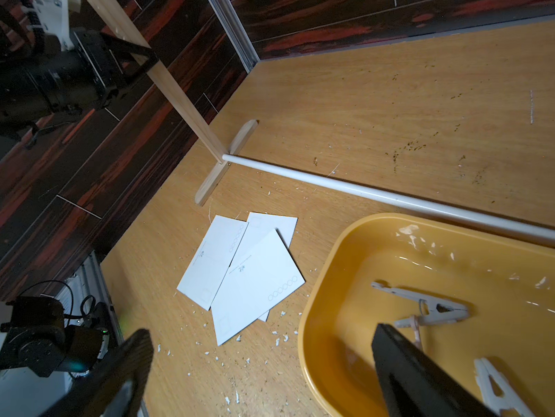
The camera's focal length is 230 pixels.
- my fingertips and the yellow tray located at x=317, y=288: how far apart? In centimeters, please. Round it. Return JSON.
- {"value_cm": 14}
